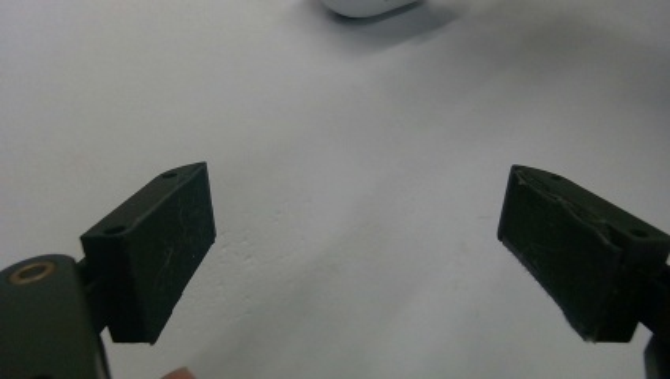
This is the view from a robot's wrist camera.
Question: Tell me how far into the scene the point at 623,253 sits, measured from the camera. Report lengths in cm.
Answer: About 6.3 cm

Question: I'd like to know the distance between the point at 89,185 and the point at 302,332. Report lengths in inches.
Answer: About 5.0 in

